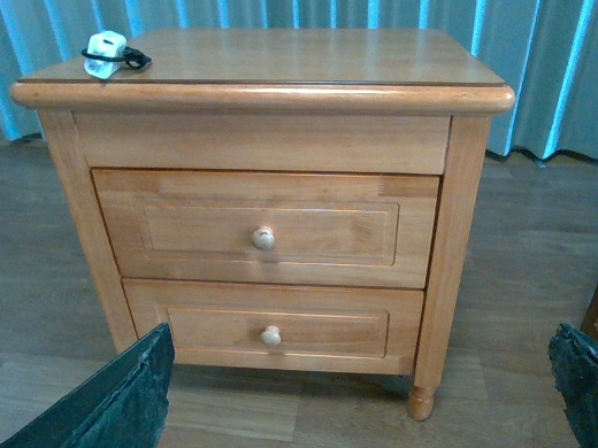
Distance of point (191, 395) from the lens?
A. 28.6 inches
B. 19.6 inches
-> A
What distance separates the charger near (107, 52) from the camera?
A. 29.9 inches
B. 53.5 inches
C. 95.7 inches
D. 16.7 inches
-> D
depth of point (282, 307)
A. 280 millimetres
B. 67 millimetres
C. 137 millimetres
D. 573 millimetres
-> D
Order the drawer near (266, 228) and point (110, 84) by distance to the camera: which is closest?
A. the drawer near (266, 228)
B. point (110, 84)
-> B
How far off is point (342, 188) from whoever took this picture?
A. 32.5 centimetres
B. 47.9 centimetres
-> B
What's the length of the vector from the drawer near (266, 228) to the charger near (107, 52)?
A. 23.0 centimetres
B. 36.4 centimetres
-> A
